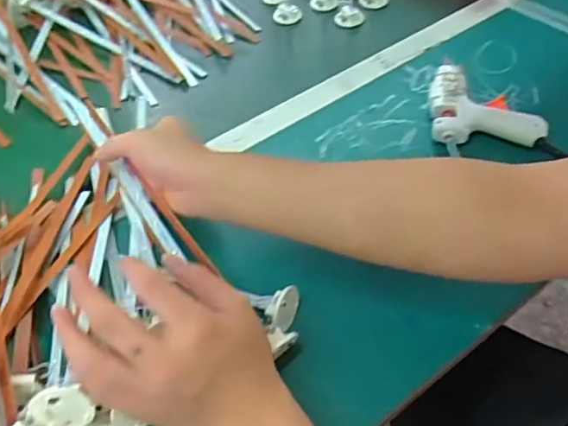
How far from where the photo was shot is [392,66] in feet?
2.30

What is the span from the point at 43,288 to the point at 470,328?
0.35 meters

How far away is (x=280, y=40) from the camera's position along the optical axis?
779mm

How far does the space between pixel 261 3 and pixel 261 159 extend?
462mm

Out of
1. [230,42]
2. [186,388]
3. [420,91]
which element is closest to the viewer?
[186,388]

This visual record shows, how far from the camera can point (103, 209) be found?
21.05 inches

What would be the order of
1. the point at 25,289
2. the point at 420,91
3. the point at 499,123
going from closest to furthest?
the point at 25,289
the point at 499,123
the point at 420,91

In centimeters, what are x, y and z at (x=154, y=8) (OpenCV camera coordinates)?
(-18.7, -29.4, 79.0)

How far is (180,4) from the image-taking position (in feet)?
2.63

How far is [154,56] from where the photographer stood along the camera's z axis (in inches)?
28.49

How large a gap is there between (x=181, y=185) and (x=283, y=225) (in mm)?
89

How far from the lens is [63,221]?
20.57 inches

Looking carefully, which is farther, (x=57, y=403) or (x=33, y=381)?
(x=33, y=381)

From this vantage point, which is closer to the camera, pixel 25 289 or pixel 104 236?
pixel 25 289

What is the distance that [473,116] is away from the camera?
1.931 feet

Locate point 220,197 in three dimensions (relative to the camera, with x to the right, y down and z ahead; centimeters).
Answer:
(-5.0, -1.2, 43.2)

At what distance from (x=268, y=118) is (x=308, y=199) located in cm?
23.1

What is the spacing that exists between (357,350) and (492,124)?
11.54 inches

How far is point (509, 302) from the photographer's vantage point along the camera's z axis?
45.9cm

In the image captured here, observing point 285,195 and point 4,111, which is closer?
point 285,195

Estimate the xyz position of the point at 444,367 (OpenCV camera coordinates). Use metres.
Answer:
(0.127, 0.122, 0.438)

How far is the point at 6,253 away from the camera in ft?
1.59

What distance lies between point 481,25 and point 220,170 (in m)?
0.51
